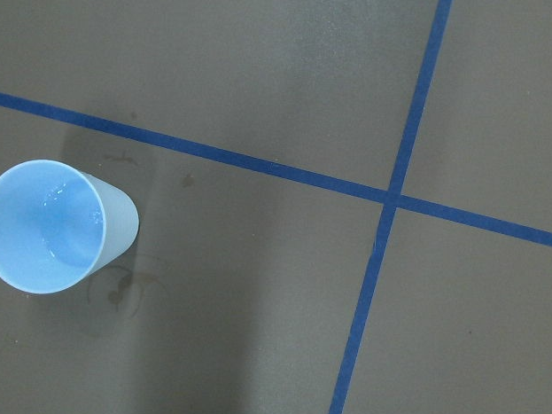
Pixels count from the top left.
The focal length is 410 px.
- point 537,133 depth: 305 millimeters
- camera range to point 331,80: 308 millimeters
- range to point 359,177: 309 millimeters
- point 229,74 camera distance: 310 millimeters
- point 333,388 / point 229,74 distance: 252 millimeters
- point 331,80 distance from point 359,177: 76 millimeters
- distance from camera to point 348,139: 309 millimeters
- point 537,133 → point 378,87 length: 123 millimeters
